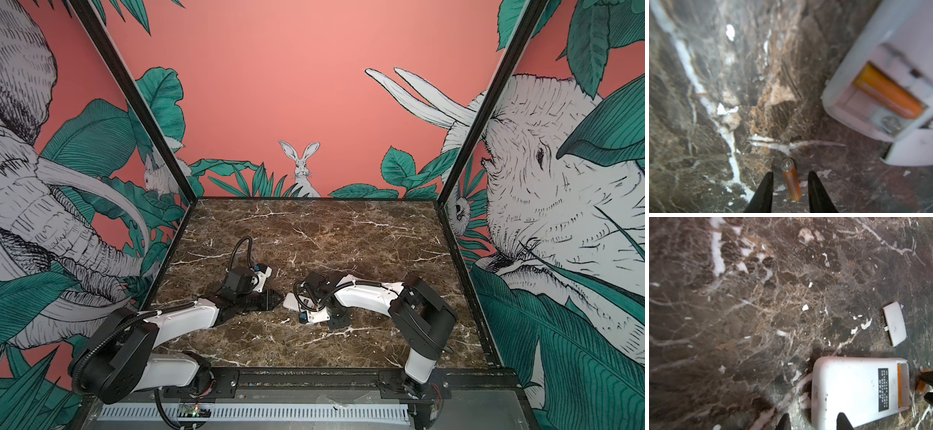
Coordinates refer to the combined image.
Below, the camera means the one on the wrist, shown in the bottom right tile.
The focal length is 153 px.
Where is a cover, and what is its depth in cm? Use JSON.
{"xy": [895, 326], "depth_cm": 19.3}
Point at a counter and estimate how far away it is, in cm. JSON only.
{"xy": [717, 308], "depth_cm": 9.2}
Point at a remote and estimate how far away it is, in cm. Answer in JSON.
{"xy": [856, 393], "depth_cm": 12.6}
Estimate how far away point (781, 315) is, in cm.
11.4
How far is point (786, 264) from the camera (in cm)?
12.0
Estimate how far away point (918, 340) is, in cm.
23.8
